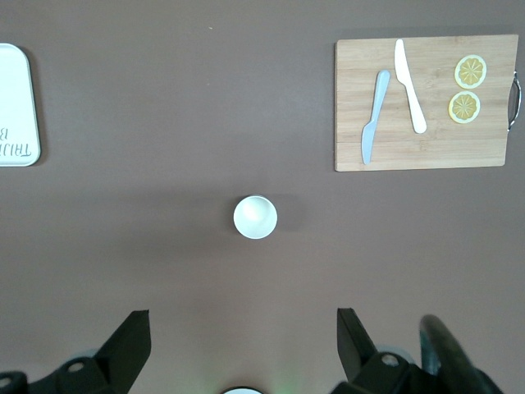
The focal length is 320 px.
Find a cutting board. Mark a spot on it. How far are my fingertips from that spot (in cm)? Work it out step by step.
Where the fingertips would meet: pixel (243, 313), depth: about 16.4 cm
Cutting board: pixel (449, 144), depth: about 61.0 cm
Forward = object depth - fingertip depth = 61.0 - 16.4 = 44.6 cm
Right of the fingertips: about 36.8 cm
Down from the fingertips: about -16.5 cm
Distance = sqrt(forward^2 + right^2 + down^2) = sqrt(44.6^2 + 36.8^2 + (-16.5)^2) = 60.1 cm
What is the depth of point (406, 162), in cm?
61.5
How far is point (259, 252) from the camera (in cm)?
65.7
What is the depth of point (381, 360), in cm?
10.4
